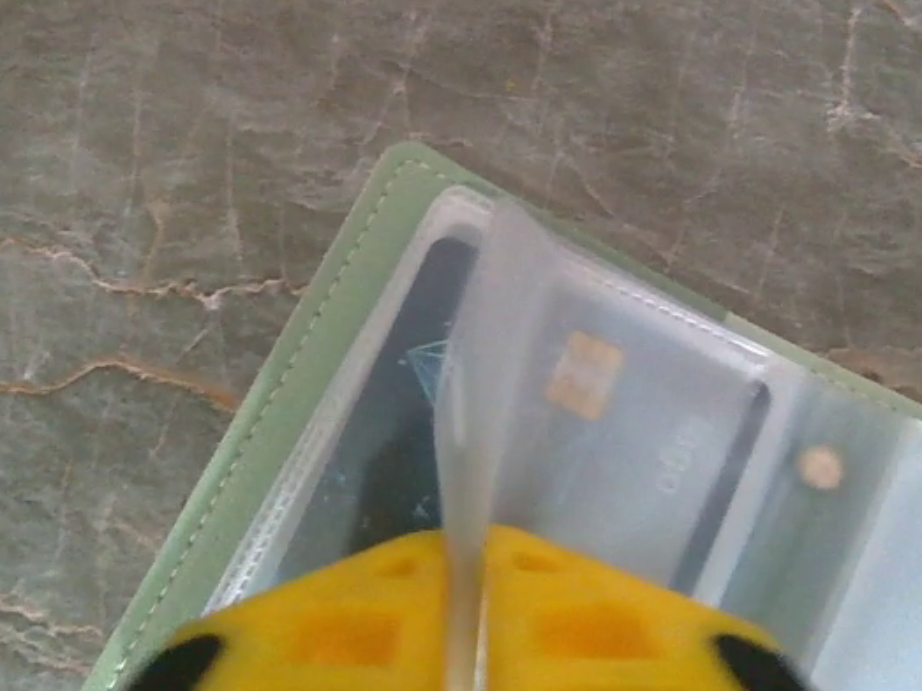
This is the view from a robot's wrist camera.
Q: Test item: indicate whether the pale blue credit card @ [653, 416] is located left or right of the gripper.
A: right
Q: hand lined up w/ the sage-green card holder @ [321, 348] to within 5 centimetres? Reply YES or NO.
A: YES
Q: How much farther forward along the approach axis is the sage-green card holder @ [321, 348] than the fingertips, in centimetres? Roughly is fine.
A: around 3 centimetres
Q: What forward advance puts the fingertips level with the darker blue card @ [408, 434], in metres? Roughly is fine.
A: around 0.02 metres
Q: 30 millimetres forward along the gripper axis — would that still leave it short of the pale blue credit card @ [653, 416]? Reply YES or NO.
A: NO
